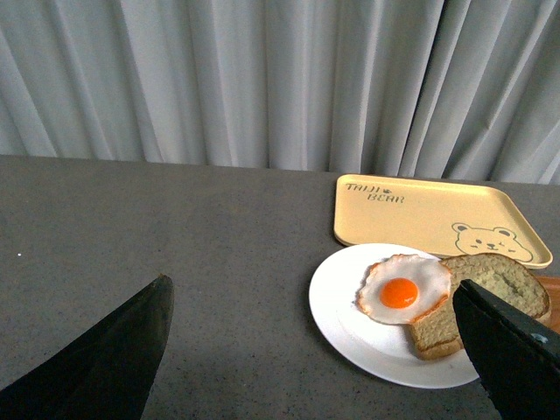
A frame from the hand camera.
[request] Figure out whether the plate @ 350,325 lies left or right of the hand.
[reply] right
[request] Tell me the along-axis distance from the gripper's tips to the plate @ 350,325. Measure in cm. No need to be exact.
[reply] about 19 cm
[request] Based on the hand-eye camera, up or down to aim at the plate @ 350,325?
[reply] down
